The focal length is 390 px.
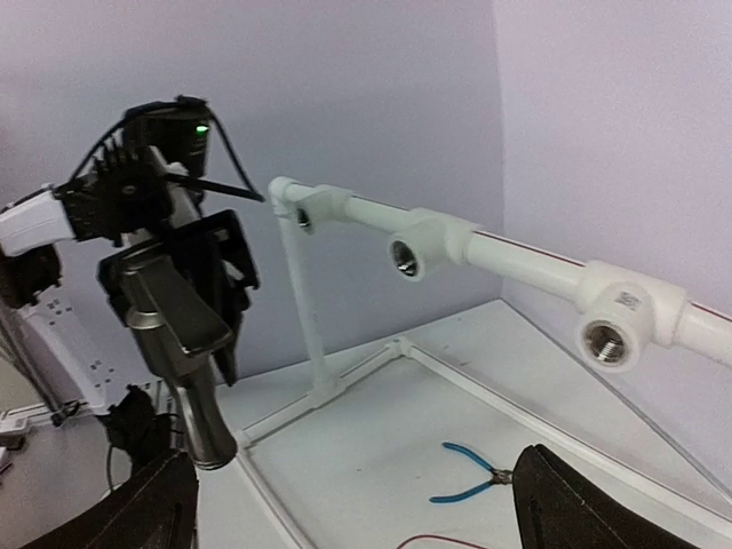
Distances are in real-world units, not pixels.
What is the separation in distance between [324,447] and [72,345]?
409 millimetres

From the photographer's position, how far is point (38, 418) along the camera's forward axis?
657 mm

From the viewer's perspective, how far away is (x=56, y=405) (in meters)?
0.652

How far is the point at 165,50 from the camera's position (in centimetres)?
49.2

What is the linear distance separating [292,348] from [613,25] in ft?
2.615

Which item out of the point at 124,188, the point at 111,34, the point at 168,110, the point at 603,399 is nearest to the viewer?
the point at 124,188

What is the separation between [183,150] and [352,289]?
0.534 metres

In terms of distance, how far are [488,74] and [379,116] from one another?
9.72 inches

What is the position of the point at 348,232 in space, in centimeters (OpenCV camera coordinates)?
(-1.8, -7.7, 71.5)

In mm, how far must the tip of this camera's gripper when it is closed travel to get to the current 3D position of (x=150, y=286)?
148

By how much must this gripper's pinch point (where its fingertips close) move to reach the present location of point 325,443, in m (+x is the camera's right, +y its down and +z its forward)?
(-0.051, 0.216, 0.496)

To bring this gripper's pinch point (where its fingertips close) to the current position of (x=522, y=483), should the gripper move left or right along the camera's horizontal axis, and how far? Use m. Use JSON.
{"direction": "right", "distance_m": 0.047}

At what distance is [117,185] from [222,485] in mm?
524

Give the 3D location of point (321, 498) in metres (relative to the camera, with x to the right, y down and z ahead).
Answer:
(-0.051, 0.318, 0.499)

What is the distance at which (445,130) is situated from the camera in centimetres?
69.1

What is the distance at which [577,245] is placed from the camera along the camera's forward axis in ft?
2.047

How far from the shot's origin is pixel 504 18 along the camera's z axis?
0.596 meters

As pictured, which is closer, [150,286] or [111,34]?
[150,286]

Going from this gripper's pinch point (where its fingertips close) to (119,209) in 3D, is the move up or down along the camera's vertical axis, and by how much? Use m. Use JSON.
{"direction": "up", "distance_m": 0.087}

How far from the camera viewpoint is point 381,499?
0.486 m

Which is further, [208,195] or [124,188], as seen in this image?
[208,195]

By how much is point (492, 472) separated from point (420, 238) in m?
0.408

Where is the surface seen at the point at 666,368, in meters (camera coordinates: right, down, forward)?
(0.482, 0.147, 0.473)

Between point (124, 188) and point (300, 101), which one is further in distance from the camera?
point (300, 101)

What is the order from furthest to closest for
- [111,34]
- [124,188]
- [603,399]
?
1. [603,399]
2. [111,34]
3. [124,188]

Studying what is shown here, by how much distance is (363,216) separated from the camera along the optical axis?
1.167 ft

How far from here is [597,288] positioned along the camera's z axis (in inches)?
7.32
